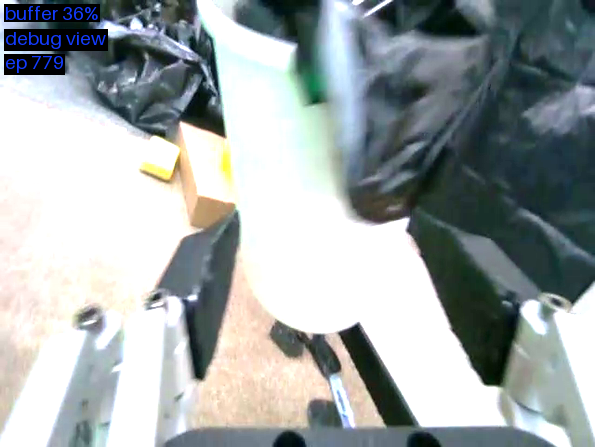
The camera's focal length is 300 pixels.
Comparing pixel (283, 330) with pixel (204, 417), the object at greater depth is pixel (283, 330).
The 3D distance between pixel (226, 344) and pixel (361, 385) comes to twenty-five centimetres.
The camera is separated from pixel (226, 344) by forty-seven centimetres.
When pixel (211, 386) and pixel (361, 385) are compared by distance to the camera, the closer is pixel (211, 386).
